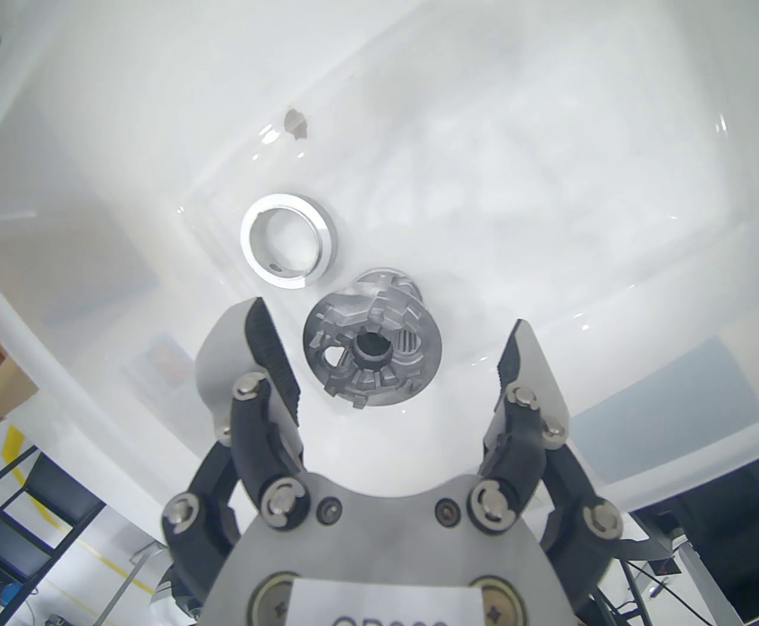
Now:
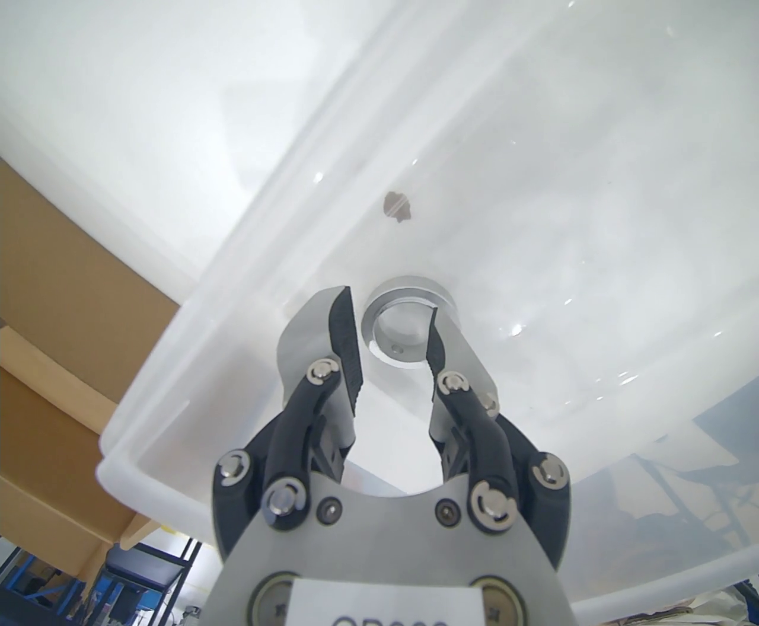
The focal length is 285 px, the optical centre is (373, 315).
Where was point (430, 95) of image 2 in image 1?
[333, 34]
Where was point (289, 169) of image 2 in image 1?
[212, 71]
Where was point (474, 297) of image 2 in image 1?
[354, 231]
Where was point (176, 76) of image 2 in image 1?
out of view
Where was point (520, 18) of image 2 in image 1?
out of view
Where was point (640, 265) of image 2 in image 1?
[501, 231]
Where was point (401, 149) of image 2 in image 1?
[305, 73]
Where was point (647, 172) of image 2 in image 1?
[508, 139]
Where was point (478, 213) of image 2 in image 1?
[363, 146]
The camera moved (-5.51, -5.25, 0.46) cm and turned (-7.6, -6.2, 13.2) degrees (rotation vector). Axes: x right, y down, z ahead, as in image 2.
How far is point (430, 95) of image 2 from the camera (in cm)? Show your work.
Match in image 1: (333, 34)
Lens distortion: too large to triangulate
Depth by eye: about 9.8 cm
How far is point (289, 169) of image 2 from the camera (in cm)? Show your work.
Match in image 1: (212, 71)
Lens distortion: too large to triangulate
Depth by eye: about 11.6 cm
